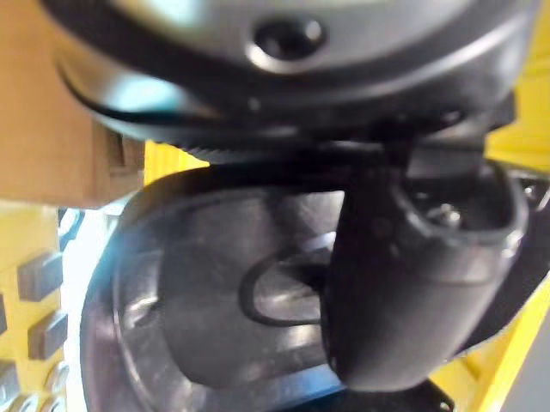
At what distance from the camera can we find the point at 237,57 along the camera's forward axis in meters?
0.042

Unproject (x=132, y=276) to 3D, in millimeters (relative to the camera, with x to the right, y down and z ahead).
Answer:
(-55, 20, 91)

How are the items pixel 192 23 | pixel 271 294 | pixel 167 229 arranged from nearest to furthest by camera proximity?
pixel 192 23
pixel 167 229
pixel 271 294

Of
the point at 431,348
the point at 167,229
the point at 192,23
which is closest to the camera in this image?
the point at 192,23

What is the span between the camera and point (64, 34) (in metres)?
0.040

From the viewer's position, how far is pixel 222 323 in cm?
11.9

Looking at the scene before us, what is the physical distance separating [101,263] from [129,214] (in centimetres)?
1.6

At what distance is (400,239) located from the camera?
0.050 m

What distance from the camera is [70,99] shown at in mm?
74

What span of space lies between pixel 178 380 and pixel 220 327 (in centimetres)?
3.6

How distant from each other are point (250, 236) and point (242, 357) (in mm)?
74

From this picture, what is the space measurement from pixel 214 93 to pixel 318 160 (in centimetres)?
3.6

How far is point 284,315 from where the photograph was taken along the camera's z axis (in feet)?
0.417

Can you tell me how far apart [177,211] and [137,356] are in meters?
0.072

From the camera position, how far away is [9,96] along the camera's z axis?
7.3 cm

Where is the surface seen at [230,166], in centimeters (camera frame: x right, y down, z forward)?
(-1.7, -1.6, 7.9)

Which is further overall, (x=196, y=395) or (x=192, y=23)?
(x=196, y=395)

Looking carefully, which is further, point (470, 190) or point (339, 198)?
point (339, 198)

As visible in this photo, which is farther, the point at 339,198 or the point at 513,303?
the point at 513,303

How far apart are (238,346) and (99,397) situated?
0.058 m

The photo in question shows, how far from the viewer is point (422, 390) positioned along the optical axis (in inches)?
6.19

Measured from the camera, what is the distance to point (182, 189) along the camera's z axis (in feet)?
0.252

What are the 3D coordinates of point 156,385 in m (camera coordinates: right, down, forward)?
(-0.060, 0.077, 0.118)
